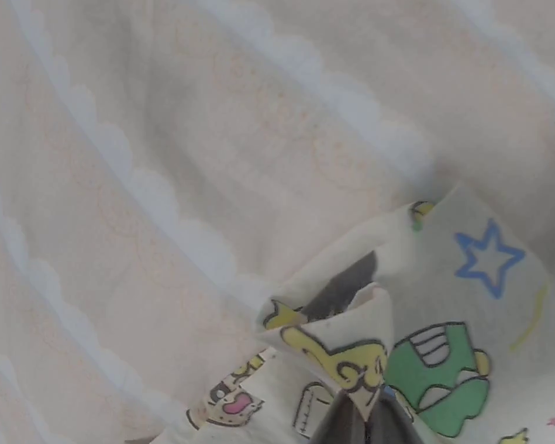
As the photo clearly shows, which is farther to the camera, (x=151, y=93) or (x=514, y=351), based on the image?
(x=151, y=93)

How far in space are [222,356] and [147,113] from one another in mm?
103

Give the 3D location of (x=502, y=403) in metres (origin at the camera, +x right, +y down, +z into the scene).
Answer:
(0.087, 0.076, 0.089)

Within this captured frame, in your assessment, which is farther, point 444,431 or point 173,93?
point 173,93

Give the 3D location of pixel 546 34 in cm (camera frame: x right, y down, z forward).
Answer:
(11.6, -9.1, 8.9)

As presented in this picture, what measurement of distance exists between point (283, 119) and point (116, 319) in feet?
0.36

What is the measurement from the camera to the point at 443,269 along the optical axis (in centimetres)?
9.5

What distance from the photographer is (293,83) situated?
0.11 m

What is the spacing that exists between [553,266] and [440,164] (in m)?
0.07

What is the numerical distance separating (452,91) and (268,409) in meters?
0.14

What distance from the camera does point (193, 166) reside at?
11.9cm

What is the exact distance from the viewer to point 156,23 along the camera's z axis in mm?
125

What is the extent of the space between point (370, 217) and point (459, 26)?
0.09 metres

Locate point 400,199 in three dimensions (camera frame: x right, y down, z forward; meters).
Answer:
(0.045, -0.009, 0.105)

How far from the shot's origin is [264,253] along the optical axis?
0.373 feet

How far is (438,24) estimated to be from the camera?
0.10m

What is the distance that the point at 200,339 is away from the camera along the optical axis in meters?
0.12

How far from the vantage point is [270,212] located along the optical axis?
0.11m

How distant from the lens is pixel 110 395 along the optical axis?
0.437 ft

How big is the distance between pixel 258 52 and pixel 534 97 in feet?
0.39
